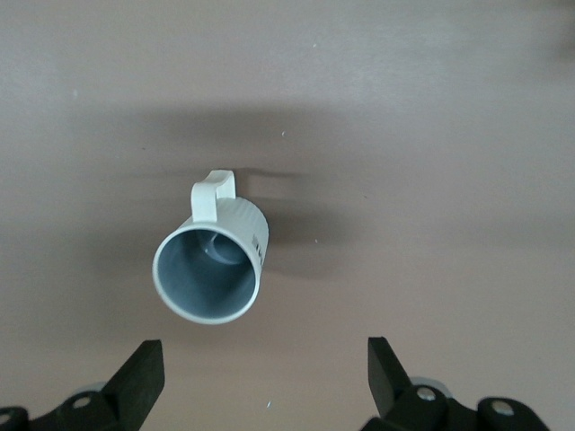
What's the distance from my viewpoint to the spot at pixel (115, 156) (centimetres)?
around 33.2 cm
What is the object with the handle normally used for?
It is normally used for holding drinks such as coffee or tea.
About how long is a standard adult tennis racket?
About 69 cm (27 inches).
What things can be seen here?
A white mug, a plain surface and two black gripper fingers.
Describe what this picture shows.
A white mug lies on its side on a plain, light greyish-brown surface, with two black gripper fingers at the bottom edge of the view.
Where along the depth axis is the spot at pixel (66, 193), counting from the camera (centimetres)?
around 34.8 cm
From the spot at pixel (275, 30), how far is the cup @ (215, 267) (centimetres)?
around 22.3 cm
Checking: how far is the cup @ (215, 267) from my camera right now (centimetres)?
around 34.9 cm
